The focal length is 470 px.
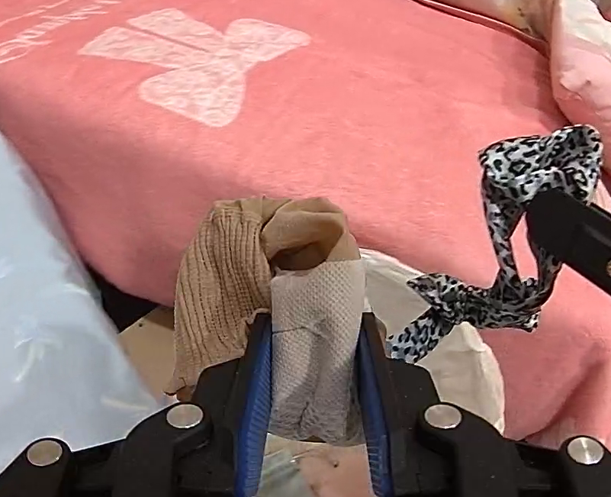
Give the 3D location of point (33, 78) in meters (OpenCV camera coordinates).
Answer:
(-0.294, -0.175, 0.418)

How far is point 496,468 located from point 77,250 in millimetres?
560

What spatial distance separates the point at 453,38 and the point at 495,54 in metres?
0.08

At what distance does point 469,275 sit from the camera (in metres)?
0.40

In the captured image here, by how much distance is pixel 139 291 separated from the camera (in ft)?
1.75

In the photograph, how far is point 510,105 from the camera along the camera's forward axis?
2.013ft

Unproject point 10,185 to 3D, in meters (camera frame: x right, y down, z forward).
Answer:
(-0.277, -0.052, 0.374)

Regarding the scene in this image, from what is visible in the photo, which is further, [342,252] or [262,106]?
[262,106]

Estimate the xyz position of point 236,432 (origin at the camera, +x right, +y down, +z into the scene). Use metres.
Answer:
(-0.013, 0.034, 0.080)

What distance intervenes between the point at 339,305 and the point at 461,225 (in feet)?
1.14

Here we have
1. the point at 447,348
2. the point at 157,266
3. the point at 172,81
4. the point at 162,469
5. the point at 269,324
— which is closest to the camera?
the point at 162,469

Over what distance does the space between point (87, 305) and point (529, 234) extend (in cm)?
30.8

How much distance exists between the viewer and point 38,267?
331mm

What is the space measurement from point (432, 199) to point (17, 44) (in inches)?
19.73

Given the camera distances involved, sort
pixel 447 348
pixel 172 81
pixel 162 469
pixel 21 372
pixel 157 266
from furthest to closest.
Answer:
pixel 157 266, pixel 172 81, pixel 447 348, pixel 21 372, pixel 162 469

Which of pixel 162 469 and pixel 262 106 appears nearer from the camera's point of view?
pixel 162 469

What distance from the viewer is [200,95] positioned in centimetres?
45.1

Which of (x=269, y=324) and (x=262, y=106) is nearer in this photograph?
(x=269, y=324)

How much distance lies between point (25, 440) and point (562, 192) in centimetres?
31.7

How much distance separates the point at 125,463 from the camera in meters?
0.07

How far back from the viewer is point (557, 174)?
0.13 metres

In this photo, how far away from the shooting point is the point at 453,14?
32.73 inches

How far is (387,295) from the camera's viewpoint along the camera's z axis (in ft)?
1.37
